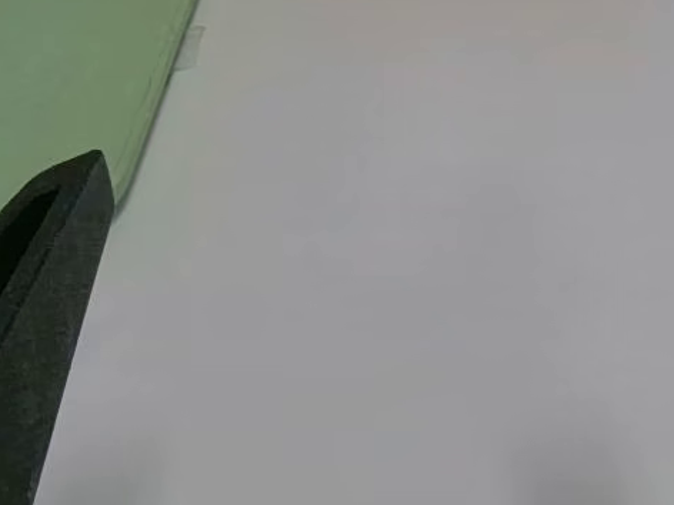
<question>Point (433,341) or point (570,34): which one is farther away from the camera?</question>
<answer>Point (570,34), by depth.</answer>
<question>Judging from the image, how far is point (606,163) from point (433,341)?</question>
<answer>3.6 inches</answer>
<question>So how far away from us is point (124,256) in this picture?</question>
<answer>Point (124,256) sits about 10.7 inches away.</answer>
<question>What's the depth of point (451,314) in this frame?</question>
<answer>Depth: 9.6 inches.</answer>
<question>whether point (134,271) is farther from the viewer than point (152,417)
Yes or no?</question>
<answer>Yes.</answer>
